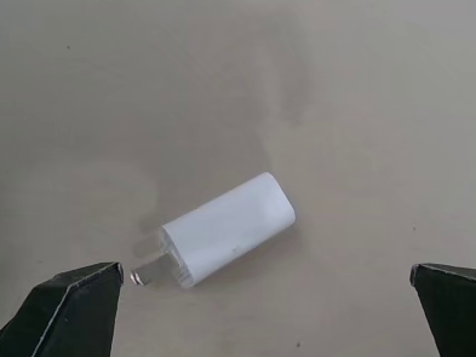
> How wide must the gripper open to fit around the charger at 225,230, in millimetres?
22mm
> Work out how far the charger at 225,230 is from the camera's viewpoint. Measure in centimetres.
16.8cm
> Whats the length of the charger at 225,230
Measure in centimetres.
6.6cm
